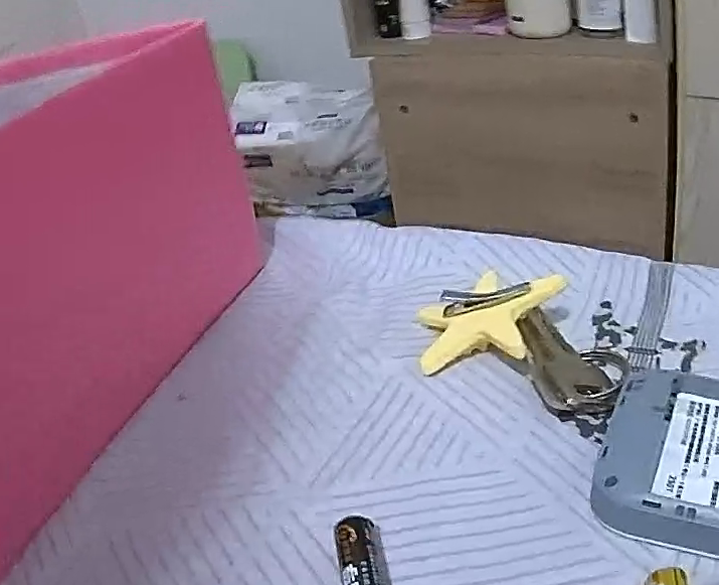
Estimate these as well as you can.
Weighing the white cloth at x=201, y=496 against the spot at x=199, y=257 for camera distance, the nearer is the white cloth at x=201, y=496.
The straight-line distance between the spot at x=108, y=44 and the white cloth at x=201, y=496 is 19.8 cm.
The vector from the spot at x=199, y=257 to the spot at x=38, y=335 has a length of 8.4 cm.
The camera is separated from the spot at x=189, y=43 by 26.1 cm.
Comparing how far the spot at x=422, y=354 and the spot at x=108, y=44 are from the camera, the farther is the spot at x=108, y=44.
